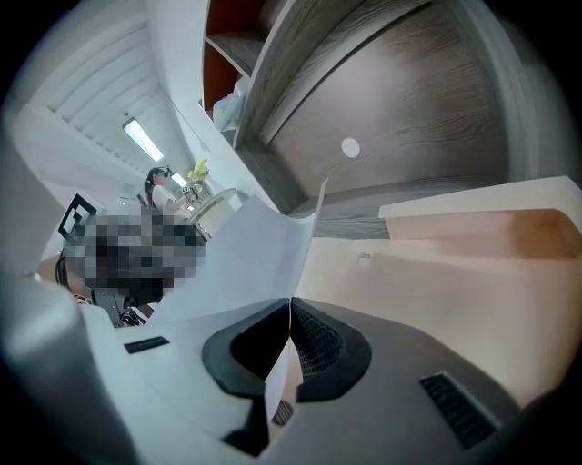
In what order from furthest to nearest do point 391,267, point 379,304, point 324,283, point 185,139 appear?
point 185,139
point 324,283
point 391,267
point 379,304

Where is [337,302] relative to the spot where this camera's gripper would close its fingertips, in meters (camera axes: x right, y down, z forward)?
(0.063, 0.031, 0.042)

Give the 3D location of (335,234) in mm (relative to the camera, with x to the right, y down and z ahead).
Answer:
(86, 4, 258)

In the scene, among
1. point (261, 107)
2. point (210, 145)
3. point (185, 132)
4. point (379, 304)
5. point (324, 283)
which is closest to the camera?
point (379, 304)

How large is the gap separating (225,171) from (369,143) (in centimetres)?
145.7

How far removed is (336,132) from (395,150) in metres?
0.142

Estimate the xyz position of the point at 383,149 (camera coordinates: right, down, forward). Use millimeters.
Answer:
(195, -176, 231)

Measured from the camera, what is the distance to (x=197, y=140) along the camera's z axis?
1237 millimetres

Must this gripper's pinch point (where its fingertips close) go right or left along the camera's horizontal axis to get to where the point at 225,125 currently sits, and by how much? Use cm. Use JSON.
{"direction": "left", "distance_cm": 16.5}

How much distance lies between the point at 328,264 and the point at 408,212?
0.129 meters

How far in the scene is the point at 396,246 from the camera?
0.152 m

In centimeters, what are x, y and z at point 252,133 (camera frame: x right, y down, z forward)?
(-13.4, -35.0, 41.0)

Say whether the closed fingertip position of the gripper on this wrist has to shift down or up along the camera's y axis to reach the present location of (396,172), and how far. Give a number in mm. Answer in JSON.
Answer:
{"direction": "up", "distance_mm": 185}

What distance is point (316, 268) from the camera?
21.3cm

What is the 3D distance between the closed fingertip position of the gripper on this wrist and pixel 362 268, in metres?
0.114

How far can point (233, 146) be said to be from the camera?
43.2cm

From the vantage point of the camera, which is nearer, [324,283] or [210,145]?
[324,283]

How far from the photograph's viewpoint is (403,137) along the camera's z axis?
0.602 ft

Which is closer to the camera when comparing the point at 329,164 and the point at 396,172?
the point at 396,172

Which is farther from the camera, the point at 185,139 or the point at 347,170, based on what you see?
the point at 185,139

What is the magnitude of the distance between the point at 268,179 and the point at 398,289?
1.720 ft

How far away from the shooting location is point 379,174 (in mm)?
279

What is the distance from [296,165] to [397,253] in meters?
0.447

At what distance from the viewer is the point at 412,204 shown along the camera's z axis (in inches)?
4.45

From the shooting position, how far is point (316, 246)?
253 mm

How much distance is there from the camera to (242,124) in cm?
31.4

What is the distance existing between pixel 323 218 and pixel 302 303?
27.1 cm
